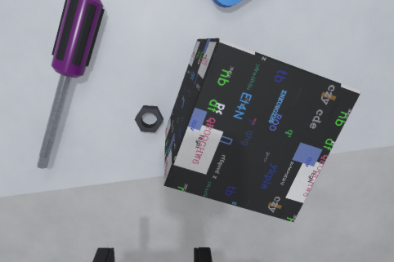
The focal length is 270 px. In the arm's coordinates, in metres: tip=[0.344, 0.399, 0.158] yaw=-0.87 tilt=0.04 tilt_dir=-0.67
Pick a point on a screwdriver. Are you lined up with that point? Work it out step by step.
Screwdriver: pixel (70, 56)
Where the gripper would land: (161, 147)
Error right in the picture ≈ -0.059 m
Error up in the picture ≈ 0.076 m
Picture right, in the arm's axes = (cos(yaw), sin(yaw)) = (cos(-0.87), sin(-0.87)) = (0.645, -0.764)
Picture up, in the arm's axes = (-sin(yaw), cos(yaw)) = (0.764, 0.645)
Move = error right × picture right + error up × picture up = -0.059 × (0.645, -0.764) + 0.076 × (0.764, 0.645) = (0.020, 0.094) m
New position = tip + move = (0.344, 0.399) + (0.020, 0.094) = (0.364, 0.493) m
Distance to move = √(0.020² + 0.094²) = 0.096 m
Lined up (within 0.02 m)? 0.096 ≥ 0.02, so no
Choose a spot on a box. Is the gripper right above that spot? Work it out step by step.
Box: pixel (252, 129)
Where the gripper would land: (161, 147)
Error right in the picture ≈ 0.047 m
Error up in the picture ≈ 0.045 m
Picture right, in the arm's axes = (cos(yaw), sin(yaw)) = (cos(-0.87), sin(-0.87)) = (0.645, -0.764)
Picture up, in the arm's axes = (-sin(yaw), cos(yaw)) = (0.764, 0.645)
Move = error right × picture right + error up × picture up = 0.047 × (0.645, -0.764) + 0.045 × (0.764, 0.645) = (0.065, -0.007) m
New position = tip + move = (0.344, 0.399) + (0.065, -0.007) = (0.409, 0.392) m
Distance to move = √(0.065² + (-0.007)²) = 0.065 m
Lined up (within 0.02 m)? 0.065 ≥ 0.02, so no
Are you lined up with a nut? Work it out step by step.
Nut: pixel (145, 126)
Where the gripper would land: (161, 147)
Error right in the picture ≈ -0.011 m
Error up in the picture ≈ 0.021 m
Picture right, in the arm's axes = (cos(yaw), sin(yaw)) = (cos(-0.87), sin(-0.87)) = (0.645, -0.764)
Picture up, in the arm's axes = (-sin(yaw), cos(yaw)) = (0.764, 0.645)
Move = error right × picture right + error up × picture up = -0.011 × (0.645, -0.764) + 0.021 × (0.764, 0.645) = (0.009, 0.022) m
New position = tip + move = (0.344, 0.399) + (0.009, 0.022) = (0.353, 0.421) m
Distance to move = √(0.009² + 0.022²) = 0.024 m
Lined up (within 0.02 m)? 0.024 ≥ 0.02, so no
